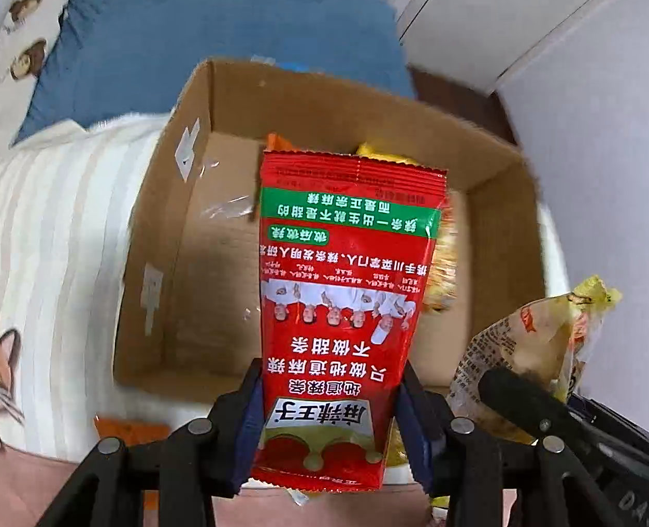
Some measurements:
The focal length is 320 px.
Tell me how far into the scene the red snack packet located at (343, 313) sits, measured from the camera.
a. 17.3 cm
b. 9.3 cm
b
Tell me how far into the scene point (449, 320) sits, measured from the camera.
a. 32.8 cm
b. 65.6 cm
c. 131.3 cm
a
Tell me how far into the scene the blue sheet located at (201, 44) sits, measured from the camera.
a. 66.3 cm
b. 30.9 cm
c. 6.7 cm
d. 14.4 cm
a
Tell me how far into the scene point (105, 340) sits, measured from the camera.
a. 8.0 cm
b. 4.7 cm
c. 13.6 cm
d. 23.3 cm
d
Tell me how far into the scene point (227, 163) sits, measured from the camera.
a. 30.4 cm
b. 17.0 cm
a
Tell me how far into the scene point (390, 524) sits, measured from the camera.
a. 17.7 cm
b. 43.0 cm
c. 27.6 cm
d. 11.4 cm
c
